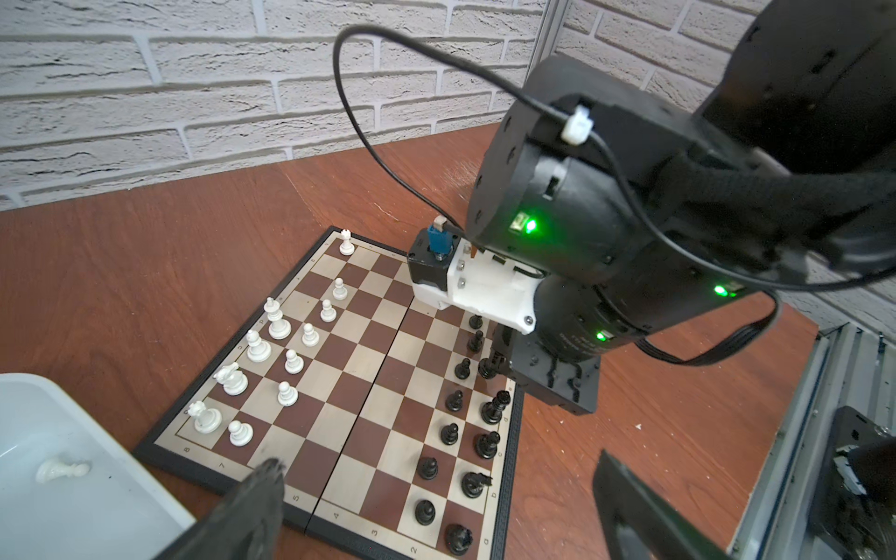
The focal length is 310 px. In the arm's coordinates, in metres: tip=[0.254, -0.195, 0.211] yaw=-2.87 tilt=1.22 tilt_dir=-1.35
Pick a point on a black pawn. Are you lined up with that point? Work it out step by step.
Black pawn: pixel (424, 512)
Going straight down, the gripper lands at: (401, 554)
Gap right in the picture: about 0.015 m
Gap up in the picture: about 0.022 m
Picture right, in the arm's axes = (cos(yaw), sin(yaw)) = (cos(-2.87), sin(-2.87)) = (-0.963, -0.268)
Picture up, in the arm's axes = (-sin(yaw), cos(yaw)) = (0.268, -0.963)
Move = gap right * picture right + gap up * picture up = 0.015 * (-0.963, -0.268) + 0.022 * (0.268, -0.963) = (-0.009, -0.025) m
New position = tip + move = (0.254, -0.195) + (-0.009, -0.025) = (0.245, -0.220) m
Distance to move = sqrt((-0.009)^2 + (-0.025)^2) = 0.027 m
Lined up (within 0.02 m)? 0.027 >= 0.02, so no
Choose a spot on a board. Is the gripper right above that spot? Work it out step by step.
Board: pixel (350, 440)
Going straight down, the gripper lands at: (401, 554)
Gap right in the picture: about -0.050 m
Gap up in the picture: about 0.070 m
Picture right, in the arm's axes = (cos(yaw), sin(yaw)) = (cos(-2.87), sin(-2.87)) = (-0.963, -0.268)
Picture up, in the arm's axes = (-sin(yaw), cos(yaw)) = (0.268, -0.963)
Move = gap right * picture right + gap up * picture up = -0.050 * (-0.963, -0.268) + 0.070 * (0.268, -0.963) = (0.067, -0.054) m
New position = tip + move = (0.254, -0.195) + (0.067, -0.054) = (0.321, -0.249) m
Distance to move = sqrt(0.067^2 + (-0.054)^2) = 0.086 m
Lined up (within 0.02 m)? 0.086 >= 0.02, so no
